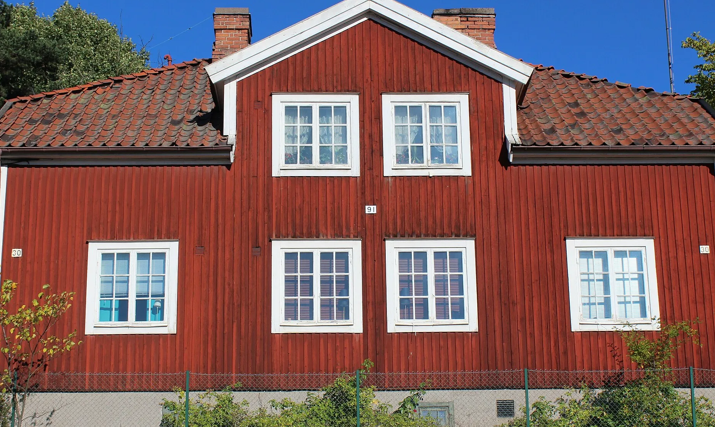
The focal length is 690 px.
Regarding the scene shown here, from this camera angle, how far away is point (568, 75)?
15620 mm

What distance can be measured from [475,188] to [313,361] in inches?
168

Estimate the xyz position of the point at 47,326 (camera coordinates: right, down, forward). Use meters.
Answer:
(-5.27, 1.91, 11.73)

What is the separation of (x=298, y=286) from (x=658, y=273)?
6516 millimetres

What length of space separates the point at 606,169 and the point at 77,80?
71.9ft

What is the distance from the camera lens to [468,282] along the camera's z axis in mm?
12291

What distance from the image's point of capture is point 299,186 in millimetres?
12529

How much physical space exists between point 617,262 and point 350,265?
192 inches

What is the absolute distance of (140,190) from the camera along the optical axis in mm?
12432

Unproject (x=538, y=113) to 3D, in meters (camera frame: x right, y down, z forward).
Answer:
(3.60, -1.99, 13.69)

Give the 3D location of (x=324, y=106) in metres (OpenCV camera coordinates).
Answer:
(-0.61, -1.99, 12.83)

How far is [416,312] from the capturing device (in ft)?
40.0

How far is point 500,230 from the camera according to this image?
12.5m

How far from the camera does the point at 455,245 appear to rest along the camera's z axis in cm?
1241

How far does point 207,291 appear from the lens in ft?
40.0

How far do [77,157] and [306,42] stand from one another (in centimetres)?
469

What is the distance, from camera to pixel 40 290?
1211 centimetres

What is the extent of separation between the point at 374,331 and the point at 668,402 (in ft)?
16.1
